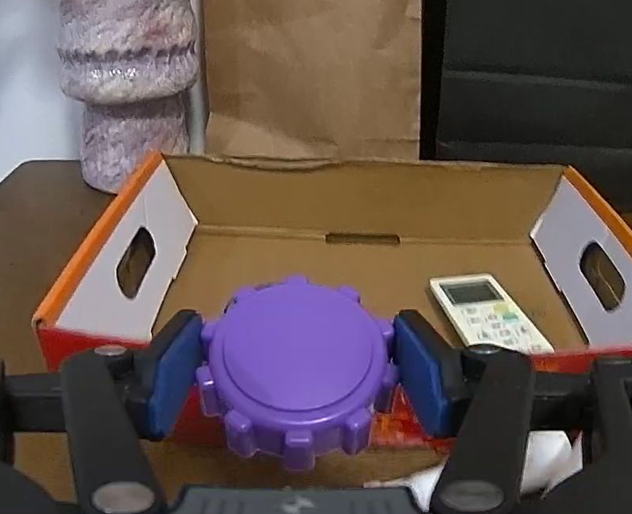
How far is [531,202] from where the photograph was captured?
46.3cm

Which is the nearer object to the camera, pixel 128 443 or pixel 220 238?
pixel 128 443

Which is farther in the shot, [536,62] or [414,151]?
[414,151]

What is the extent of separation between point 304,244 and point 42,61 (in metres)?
0.376

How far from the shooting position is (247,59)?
536 mm

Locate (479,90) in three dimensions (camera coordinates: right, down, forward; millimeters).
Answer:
(144, -142, 492)

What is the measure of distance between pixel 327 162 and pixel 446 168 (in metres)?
0.092

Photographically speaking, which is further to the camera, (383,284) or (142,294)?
(383,284)

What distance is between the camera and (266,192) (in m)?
0.466

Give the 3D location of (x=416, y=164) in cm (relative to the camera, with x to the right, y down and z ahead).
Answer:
(7.8, -7.0, 44.9)

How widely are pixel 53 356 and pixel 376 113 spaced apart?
1.236ft

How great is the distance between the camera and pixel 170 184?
1.469 ft

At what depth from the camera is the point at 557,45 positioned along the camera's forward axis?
47.2 cm

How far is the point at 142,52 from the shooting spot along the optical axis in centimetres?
46.9

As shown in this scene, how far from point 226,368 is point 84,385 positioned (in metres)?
0.054

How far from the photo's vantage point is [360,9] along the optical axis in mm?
502

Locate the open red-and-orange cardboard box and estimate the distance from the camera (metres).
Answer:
[567, 236], 0.424 metres

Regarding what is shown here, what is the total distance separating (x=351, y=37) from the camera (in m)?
0.511
